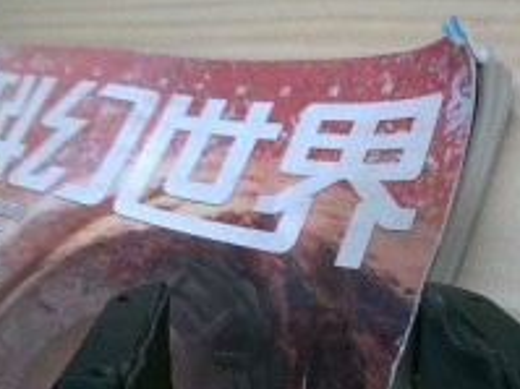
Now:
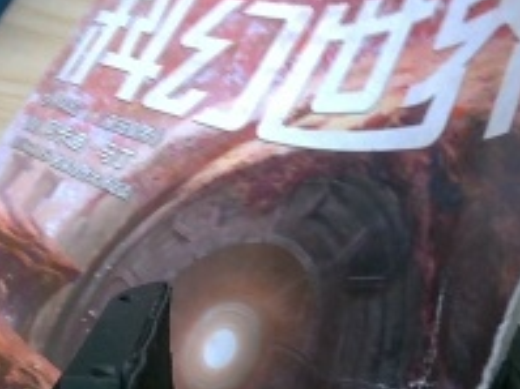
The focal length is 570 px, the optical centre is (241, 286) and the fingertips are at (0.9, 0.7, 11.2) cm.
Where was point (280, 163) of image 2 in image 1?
[138, 238]
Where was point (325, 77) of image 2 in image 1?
[175, 162]
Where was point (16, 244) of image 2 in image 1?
out of view
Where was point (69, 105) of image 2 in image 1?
out of view
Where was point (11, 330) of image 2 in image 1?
out of view
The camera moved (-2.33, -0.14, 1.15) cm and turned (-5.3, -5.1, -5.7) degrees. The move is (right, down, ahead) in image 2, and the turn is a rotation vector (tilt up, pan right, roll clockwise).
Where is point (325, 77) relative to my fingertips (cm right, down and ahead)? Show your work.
Match in image 1: (175, 162)
Lens distortion: small
With the camera's turn undone = (175, 162) rotated by (5.3, 5.1, 5.7) degrees = (240, 103)
Shift in x = 240 − 325 = -85 px
Pixels from centre = 240 − 241 = -1 px
Depth = (focal length × move right − pixels from centre × move ahead) / shift = (570 × (-2.33) − (-1) × 1.15) / (-85) = (-1328.1 − (-1.15)) / (-85) = -1326.95 / (-85) = 15.6 cm
Right of the camera = (x − centre x) × depth / focal length = (325 − 241) × 15.6 / 570 = 2.3 cm
Down from the camera = (y − centre y) × depth / focal length = (77 − 286) × 15.6 / 570 = -5.7 cm
From the fingertips = (right, down, depth) − fingertips = (2.3, -5.7, 15.6) − (0.9, 0.7, 11.2) = (1.4, -6.4, 4.4) cm
If I closed now, would that point be between the fingertips? no
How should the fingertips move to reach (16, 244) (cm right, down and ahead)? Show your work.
Match in image 1: out of view, so can't triangulate
Estimated depth ≈ 17.0 cm
Right of the camera = (x − centre x) × depth / focal length = (16 − 241) × 17.0 / 570 = -6.7 cm
Down from the camera = (y − centre y) × depth / focal length = (244 − 286) × 17.0 / 570 = -1.3 cm
From the fingertips = (right, down, depth) − fingertips = (-6.7, -1.3, 17.0) − (0.9, 0.7, 11.2) = (-7.6, -2.0, 5.8) cm
If I closed now, would that point be between the fingertips? no
